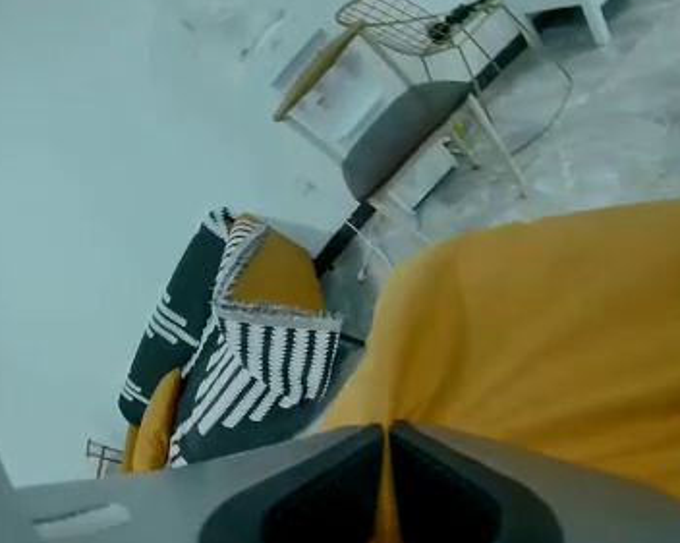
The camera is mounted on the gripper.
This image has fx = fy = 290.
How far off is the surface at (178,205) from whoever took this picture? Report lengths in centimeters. 124 cm.
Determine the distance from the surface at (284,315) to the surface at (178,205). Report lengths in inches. 32 in.
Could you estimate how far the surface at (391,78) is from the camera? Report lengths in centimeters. 90 cm.
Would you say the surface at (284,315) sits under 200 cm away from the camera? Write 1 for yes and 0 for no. 1
